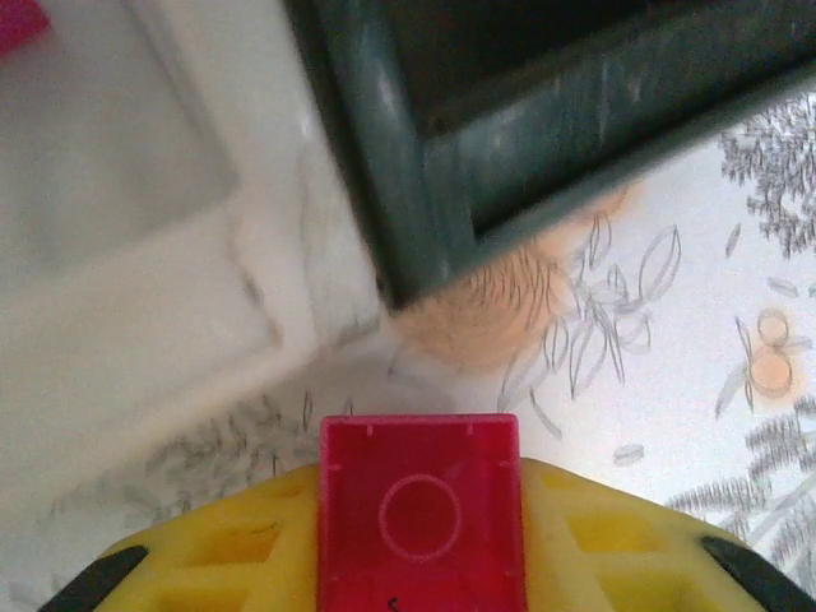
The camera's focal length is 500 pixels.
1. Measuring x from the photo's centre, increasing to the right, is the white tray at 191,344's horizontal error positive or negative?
negative
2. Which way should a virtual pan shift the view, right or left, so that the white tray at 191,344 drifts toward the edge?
right
